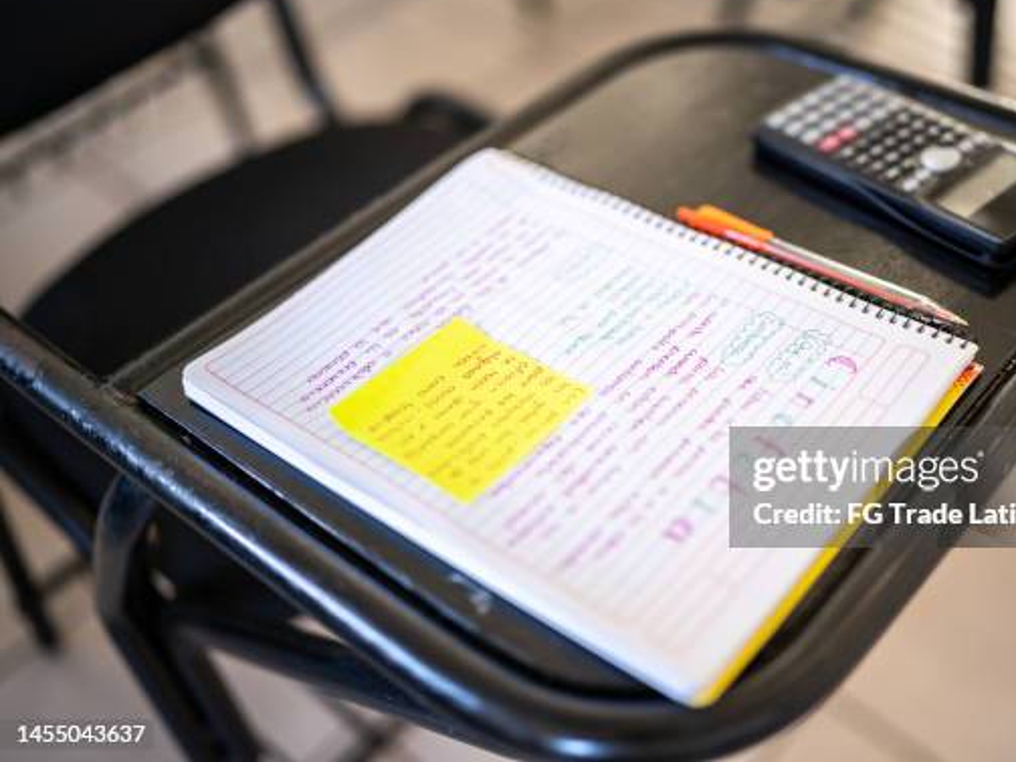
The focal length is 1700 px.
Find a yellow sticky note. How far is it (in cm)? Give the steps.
Position in the image: (459, 409)
Opposite edges: (332, 417), (590, 393)
Apparent size = √((590 - 332)² + (417 - 393)²) = 259 px
Actual size ≈ 10.5 cm
Depth = focal length · actual size / apparent size = 1700 · 10.5 / 259 = 68.9 cm
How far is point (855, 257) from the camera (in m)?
0.760
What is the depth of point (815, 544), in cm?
63.6
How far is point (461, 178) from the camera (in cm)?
80.4
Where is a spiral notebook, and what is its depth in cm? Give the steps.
Position in the image: (572, 405)
Opposite edges: (221, 344), (893, 453)
Apparent size = √((893 - 221)² + (453 - 344)²) = 681 px
Actual size ≈ 27.8 cm
Depth = focal length · actual size / apparent size = 1700 · 27.8 / 681 = 69.4 cm
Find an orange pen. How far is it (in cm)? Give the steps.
Position in the image: (808, 259)
Opposite edges: (679, 209), (964, 322)
Apparent size = √((964 - 679)² + (322 - 209)²) = 307 px
Actual size ≈ 13.8 cm
Depth = focal length · actual size / apparent size = 1700 · 13.8 / 307 = 76.4 cm
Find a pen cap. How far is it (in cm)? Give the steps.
Position in the image: (722, 223)
Opposite edges: (679, 211), (772, 235)
Apparent size = √((772 - 679)² + (235 - 211)²) = 96 px
Actual size ≈ 4.4 cm
Depth = focal length · actual size / apparent size = 1700 · 4.4 / 96 = 77.9 cm
